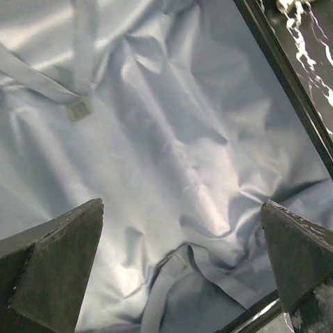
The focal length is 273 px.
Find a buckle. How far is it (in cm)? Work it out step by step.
Position in the image: (77, 108)
Opposite edges: (67, 114), (89, 103)
Size in the image = sqrt((89 - 67)^2 + (114 - 103)^2) = 25 px
True size ≈ 3.1 cm
Depth = focal length * true size / size in the image = 273 * 3.1 / 25 = 33.9 cm
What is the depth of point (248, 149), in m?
0.38
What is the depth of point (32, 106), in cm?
32.5
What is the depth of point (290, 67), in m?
0.29
